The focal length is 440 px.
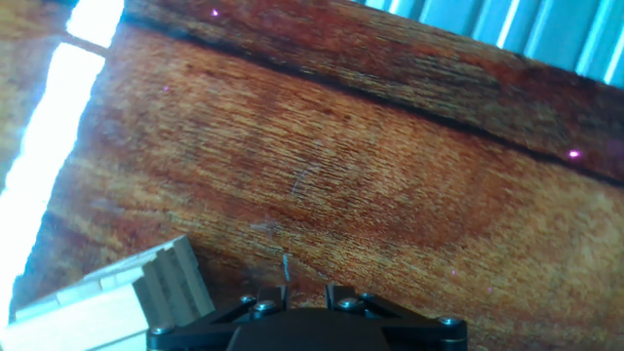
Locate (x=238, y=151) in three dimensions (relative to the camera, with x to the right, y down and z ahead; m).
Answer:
(-0.056, -0.015, 0.322)

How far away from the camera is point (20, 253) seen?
32.9cm

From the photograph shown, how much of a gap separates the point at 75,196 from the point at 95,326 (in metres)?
0.134

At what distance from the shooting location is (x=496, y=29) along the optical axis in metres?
0.314

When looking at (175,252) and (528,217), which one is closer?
(175,252)

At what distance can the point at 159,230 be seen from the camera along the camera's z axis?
1.070ft

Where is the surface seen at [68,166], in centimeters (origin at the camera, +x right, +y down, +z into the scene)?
(-18.1, -0.4, 32.5)

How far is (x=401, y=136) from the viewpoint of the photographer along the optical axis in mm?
319

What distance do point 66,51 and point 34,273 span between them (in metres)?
0.166

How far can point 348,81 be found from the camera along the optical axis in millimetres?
318

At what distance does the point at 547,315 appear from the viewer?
12.67 inches

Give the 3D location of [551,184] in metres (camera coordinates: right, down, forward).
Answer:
(0.169, 0.009, 0.317)

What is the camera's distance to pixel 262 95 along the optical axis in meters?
0.319

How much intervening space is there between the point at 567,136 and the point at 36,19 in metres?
0.391

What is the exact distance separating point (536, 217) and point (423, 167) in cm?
8.9

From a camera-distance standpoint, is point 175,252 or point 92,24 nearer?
point 175,252

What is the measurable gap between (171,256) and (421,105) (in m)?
0.201

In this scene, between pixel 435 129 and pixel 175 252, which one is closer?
pixel 175 252

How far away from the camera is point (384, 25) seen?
1.032ft

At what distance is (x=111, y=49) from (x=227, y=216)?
0.483ft

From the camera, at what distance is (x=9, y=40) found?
321mm
